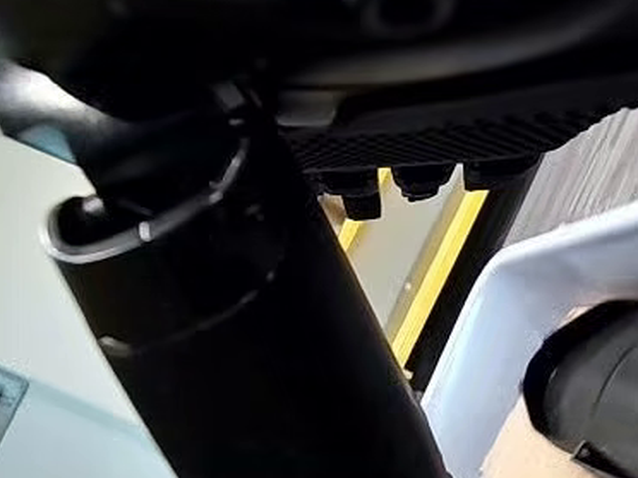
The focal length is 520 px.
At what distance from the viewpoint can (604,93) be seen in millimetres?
61

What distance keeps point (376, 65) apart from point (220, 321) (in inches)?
1.29

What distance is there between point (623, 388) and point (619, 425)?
0.077 feet

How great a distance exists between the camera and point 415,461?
6.8 centimetres

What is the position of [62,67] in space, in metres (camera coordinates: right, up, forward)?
(-0.026, 0.017, 0.058)

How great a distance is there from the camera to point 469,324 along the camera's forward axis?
0.477 m

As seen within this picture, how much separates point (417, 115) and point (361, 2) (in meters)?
0.019

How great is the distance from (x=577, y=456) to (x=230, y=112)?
1.100 feet

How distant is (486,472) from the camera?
0.402m

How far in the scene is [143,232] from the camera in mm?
54

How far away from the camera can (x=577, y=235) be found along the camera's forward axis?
1.086 ft

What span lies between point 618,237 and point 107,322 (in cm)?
31.3

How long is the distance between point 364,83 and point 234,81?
1.5 centimetres

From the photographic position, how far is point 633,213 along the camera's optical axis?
0.272 metres

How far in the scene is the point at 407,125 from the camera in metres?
0.071

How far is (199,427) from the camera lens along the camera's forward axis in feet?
0.195

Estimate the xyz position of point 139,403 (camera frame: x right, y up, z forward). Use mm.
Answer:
(-21, -19, 60)

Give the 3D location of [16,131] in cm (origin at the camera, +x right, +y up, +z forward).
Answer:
(-3.3, 1.2, 6.2)
